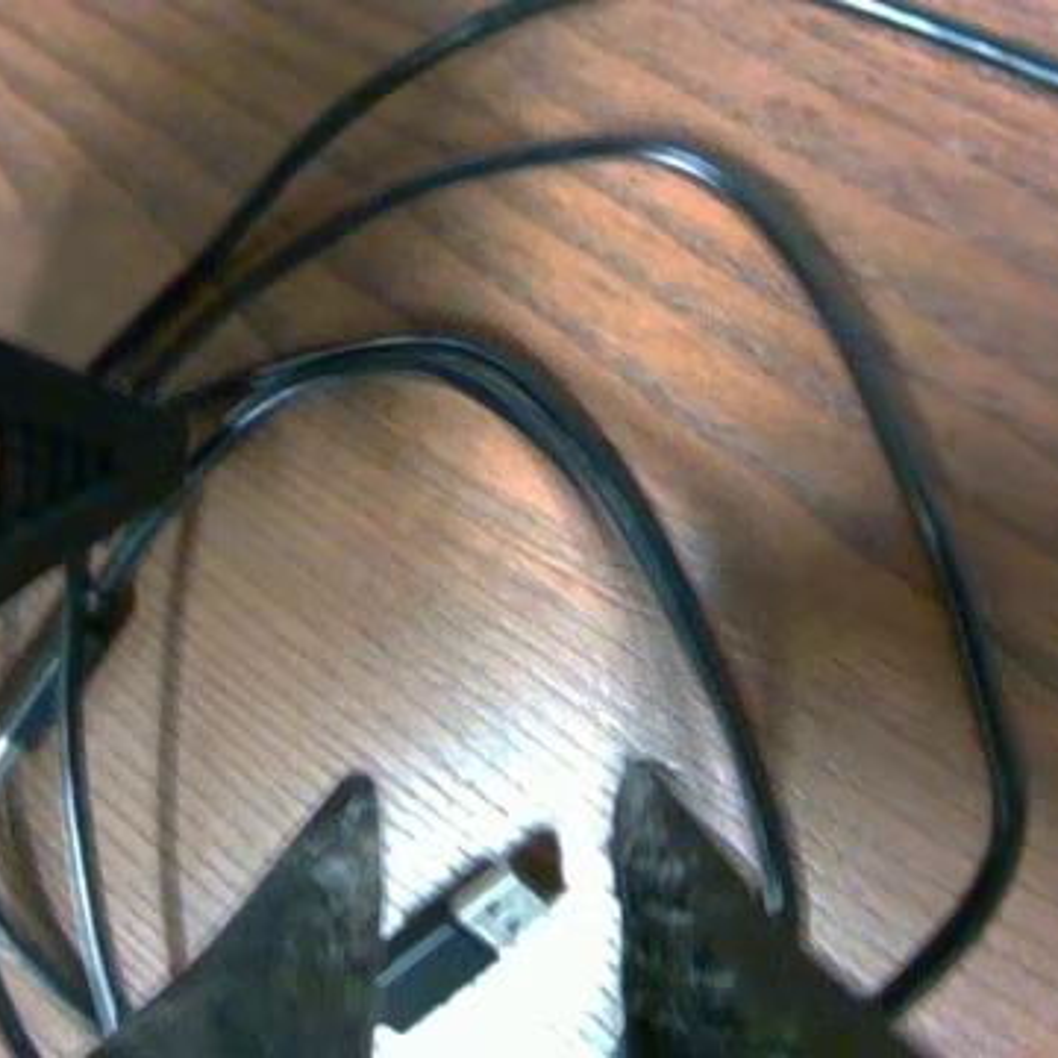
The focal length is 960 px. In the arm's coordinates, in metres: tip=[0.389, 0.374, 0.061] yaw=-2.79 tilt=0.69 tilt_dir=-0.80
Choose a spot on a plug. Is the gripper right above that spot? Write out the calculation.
Plug: at (486, 906)
Spot straight below the gripper: (602, 810)
Gap right in the picture ≈ -0.019 m
Gap up in the picture ≈ -0.015 m
Picture right, in the arm's axes = (cos(yaw), sin(yaw)) = (cos(-2.79), sin(-2.79)) = (-0.939, -0.344)
Picture up, in the arm's axes = (-sin(yaw), cos(yaw)) = (0.344, -0.939)
Move = gap right × picture right + gap up × picture up = -0.019 × (-0.939, -0.344) + (-0.015) × (0.344, -0.939) = (0.013, 0.021) m
New position = tip + move = (0.389, 0.374) + (0.013, 0.021) = (0.402, 0.395) m
Distance to move = √(0.013² + 0.021²) = 0.025 m
Lined up (within 0.02 m)? 0.025 ≥ 0.02, so no
